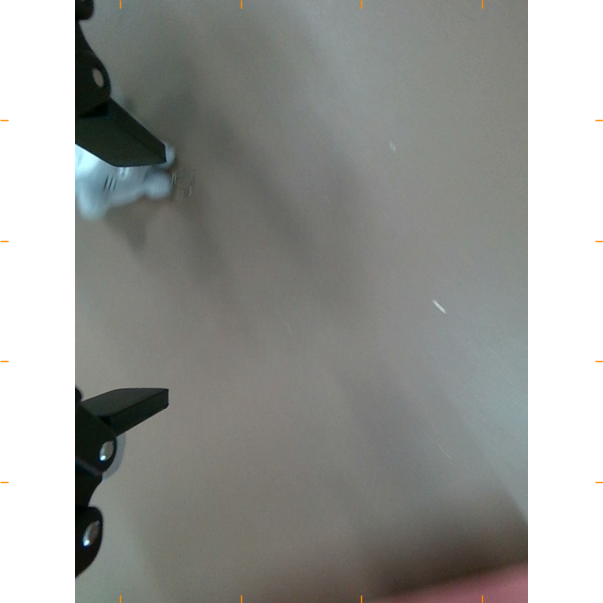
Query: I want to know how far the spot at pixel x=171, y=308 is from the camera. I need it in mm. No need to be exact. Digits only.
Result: 363
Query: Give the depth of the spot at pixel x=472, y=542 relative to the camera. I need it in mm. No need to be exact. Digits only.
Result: 287
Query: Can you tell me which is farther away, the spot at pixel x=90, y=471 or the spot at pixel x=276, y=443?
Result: spot at pixel x=276, y=443
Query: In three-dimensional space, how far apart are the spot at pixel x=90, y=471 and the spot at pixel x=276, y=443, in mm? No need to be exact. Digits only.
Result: 254
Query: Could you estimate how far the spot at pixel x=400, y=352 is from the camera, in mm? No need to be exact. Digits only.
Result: 301
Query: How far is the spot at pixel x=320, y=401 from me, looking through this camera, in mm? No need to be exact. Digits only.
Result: 322
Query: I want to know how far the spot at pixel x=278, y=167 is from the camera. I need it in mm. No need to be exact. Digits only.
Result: 328
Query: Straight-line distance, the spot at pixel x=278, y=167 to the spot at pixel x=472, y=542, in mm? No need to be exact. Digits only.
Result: 341
